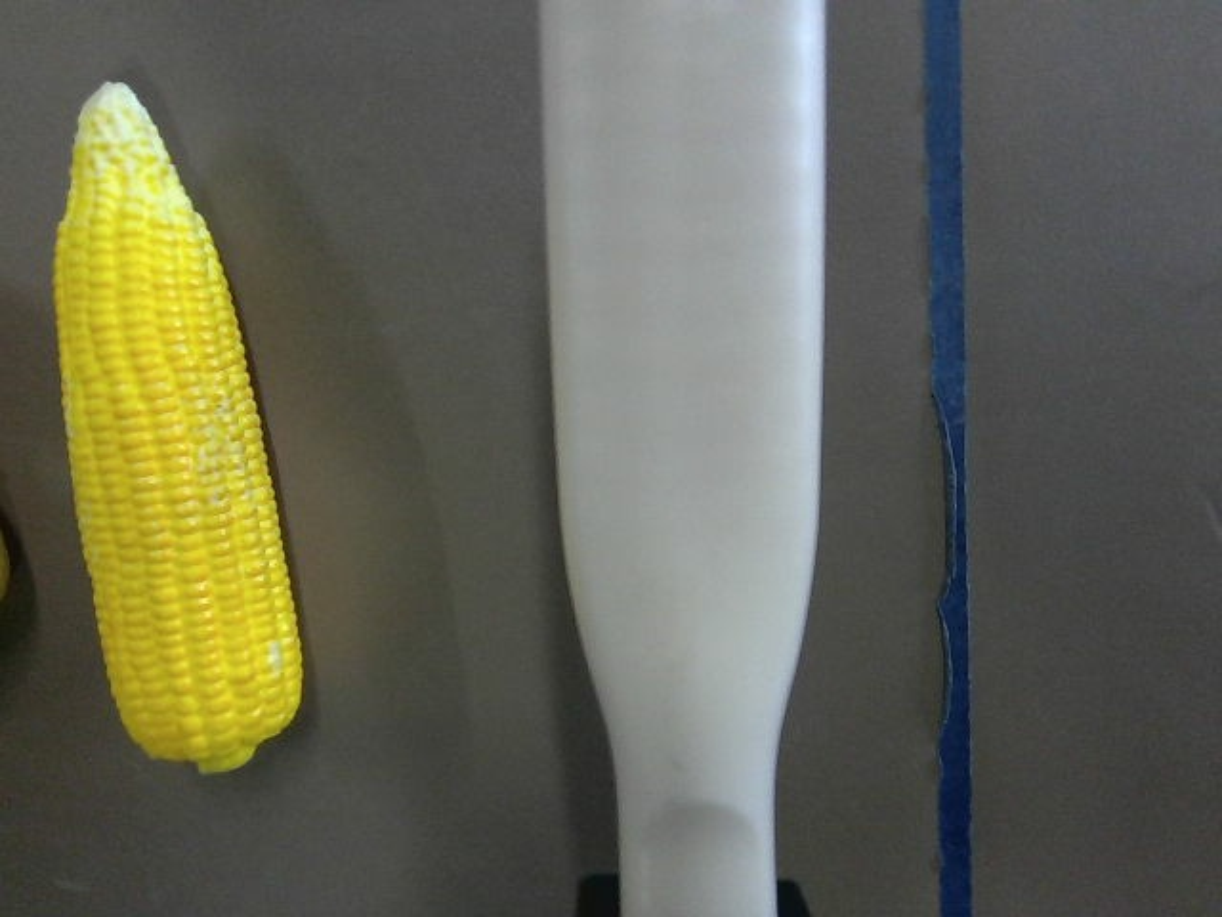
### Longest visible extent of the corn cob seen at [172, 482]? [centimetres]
19.1 centimetres.

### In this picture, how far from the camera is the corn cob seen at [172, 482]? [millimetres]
Maybe 232 millimetres.

